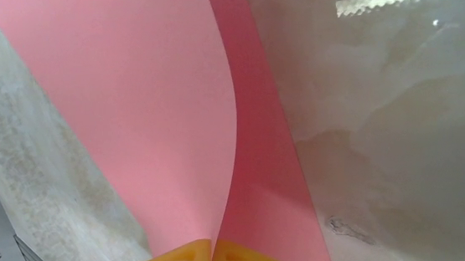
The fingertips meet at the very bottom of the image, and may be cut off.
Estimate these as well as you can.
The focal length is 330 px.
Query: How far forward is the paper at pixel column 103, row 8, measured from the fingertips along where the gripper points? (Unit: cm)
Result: 7.2 cm
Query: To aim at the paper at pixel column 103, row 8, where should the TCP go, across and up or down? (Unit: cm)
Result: left by 4.4 cm, up by 6.0 cm
